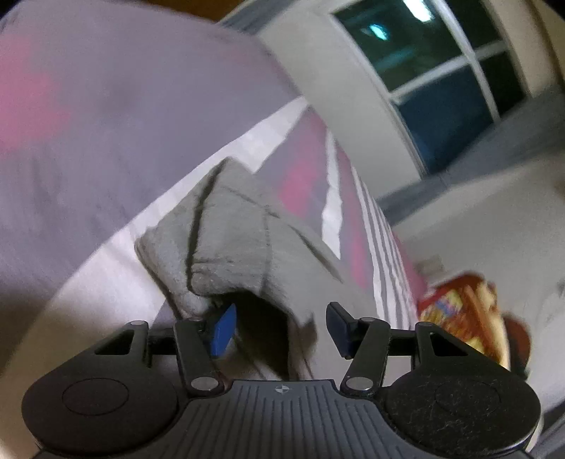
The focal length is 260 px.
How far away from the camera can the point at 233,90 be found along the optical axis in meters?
0.38

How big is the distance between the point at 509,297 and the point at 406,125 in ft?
4.73

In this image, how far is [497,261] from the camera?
4.719ft

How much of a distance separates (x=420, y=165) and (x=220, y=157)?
2.05 meters

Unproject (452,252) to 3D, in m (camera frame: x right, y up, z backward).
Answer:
(1.335, -0.071, -1.808)

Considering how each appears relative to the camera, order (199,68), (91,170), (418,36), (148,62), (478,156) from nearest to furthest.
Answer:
(91,170)
(148,62)
(199,68)
(418,36)
(478,156)

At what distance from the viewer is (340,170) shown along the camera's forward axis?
2.713ft

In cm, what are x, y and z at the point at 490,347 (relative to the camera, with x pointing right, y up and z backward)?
(80.0, -40.6, -73.9)

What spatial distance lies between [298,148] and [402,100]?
5.352 feet

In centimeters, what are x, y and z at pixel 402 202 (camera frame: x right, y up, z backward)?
(93.7, 33.1, -196.2)

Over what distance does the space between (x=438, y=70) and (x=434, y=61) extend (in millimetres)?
77

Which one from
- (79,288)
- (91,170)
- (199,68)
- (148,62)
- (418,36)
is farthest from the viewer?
(418,36)

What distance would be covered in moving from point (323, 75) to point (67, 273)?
1872mm

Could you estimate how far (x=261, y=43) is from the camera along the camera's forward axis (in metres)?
0.89

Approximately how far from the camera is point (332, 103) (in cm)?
164.1

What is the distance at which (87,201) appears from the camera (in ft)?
0.39

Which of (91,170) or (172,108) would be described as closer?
(91,170)

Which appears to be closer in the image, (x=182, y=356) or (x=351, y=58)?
(x=182, y=356)

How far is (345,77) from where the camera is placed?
152.0 centimetres

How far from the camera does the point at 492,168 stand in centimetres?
165.9

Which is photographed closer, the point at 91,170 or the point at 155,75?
the point at 91,170

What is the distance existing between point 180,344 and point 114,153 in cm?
14.4

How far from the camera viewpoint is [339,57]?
143.4cm
